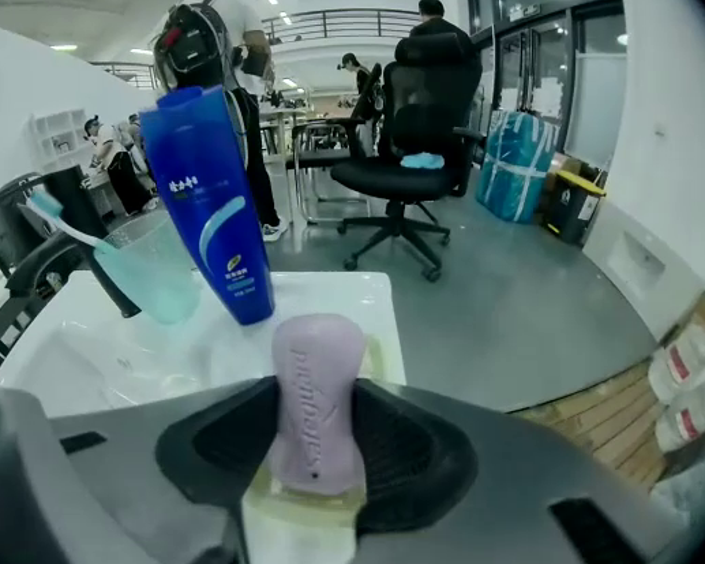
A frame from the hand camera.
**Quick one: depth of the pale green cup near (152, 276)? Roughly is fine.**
12 centimeters

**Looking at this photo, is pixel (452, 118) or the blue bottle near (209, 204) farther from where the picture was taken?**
Pixel (452, 118)

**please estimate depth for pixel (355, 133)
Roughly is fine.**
91 centimeters

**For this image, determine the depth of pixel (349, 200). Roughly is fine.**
168 centimeters

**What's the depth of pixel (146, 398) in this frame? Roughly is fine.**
11 centimeters

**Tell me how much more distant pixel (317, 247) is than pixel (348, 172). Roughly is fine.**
34 centimeters

